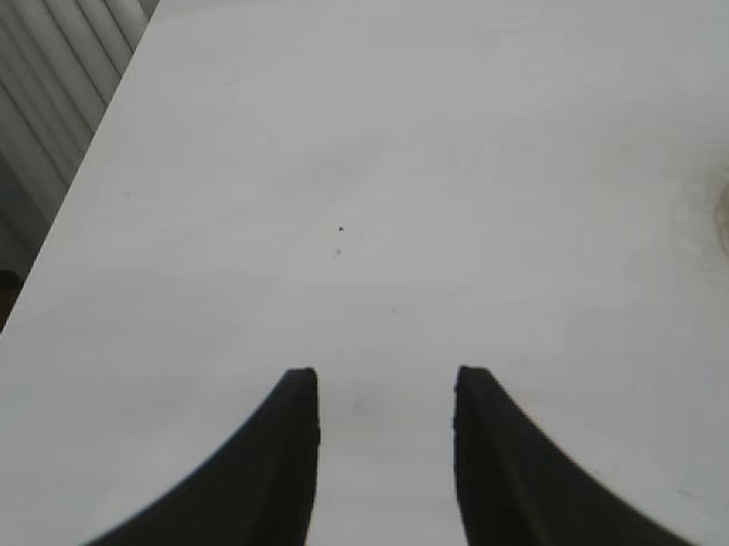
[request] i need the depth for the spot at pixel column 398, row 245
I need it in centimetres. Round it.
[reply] Estimated at 45 centimetres.
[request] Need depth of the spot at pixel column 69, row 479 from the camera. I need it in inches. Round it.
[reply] Looks like 15 inches.
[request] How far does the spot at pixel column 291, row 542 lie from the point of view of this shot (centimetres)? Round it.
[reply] Its depth is about 10 centimetres.
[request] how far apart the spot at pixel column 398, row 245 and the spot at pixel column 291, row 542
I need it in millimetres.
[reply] Looks like 359 millimetres.
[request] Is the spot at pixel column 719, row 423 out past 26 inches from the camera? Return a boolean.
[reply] false
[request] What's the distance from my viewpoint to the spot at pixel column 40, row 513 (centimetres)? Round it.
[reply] The depth is 36 centimetres.
